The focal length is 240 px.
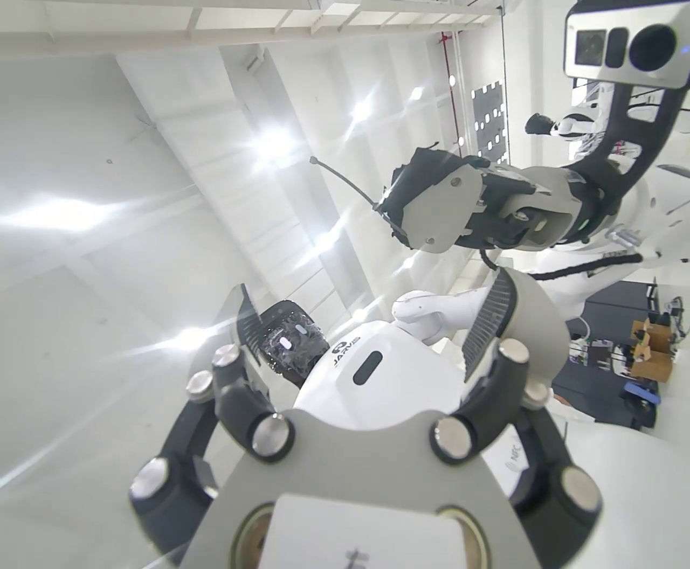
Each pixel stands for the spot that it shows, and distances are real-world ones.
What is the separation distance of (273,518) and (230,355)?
0.172 ft

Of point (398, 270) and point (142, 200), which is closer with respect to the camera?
point (142, 200)

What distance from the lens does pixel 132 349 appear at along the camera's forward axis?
7.468 ft

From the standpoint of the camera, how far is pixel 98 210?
196.6cm

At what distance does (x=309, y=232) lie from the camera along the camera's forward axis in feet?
11.64

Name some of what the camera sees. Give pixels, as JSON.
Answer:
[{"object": "zip tie", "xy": [346, 182]}]

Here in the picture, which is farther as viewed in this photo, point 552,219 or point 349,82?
point 349,82

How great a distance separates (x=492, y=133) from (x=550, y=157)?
146.5cm

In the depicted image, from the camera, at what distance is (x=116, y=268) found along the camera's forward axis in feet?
7.04

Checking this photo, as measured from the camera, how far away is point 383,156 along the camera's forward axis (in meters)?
4.40

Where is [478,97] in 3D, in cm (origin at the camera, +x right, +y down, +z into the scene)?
(270.2, -403.4, 575.3)

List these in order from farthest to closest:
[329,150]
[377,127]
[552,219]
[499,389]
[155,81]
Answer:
[377,127] → [329,150] → [155,81] → [552,219] → [499,389]

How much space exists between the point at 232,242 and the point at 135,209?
83.9cm

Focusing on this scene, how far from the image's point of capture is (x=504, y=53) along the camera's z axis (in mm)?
5061

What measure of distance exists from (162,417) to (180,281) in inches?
56.34

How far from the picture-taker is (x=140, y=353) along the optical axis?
2335 mm

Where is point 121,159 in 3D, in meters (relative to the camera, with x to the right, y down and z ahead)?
(-2.117, -0.922, 2.085)

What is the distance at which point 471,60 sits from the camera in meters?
5.55
